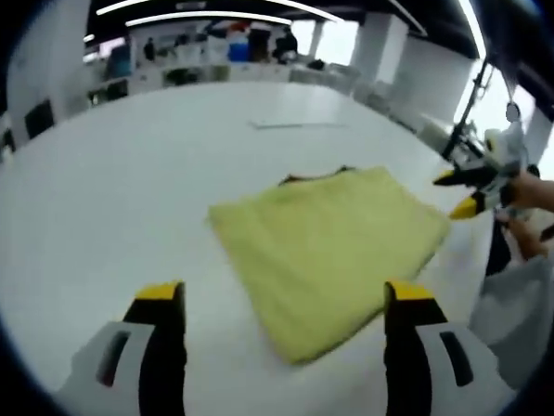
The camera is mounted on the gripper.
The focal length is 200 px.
- the yellow garment at pixel (x=328, y=249) vs pixel (x=192, y=191), which is further away
- pixel (x=192, y=191)
- State how much farther from the camera pixel (x=345, y=130) is than pixel (x=420, y=273).
- 323 mm
- So how far away from us is pixel (x=173, y=78) in this picture?
- 3284 mm
- What's the spatial distance between pixel (x=173, y=78) and the yellow garment at pixel (x=328, y=249)?
- 4872 mm
- Pixel (x=170, y=222) or pixel (x=250, y=175): which one is nearer the camera?
- pixel (x=170, y=222)
- camera to pixel (x=358, y=95) distance pls
- 2866 mm
- Could you work out the distance between pixel (x=192, y=191) and pixel (x=358, y=95)?
- 3613 mm
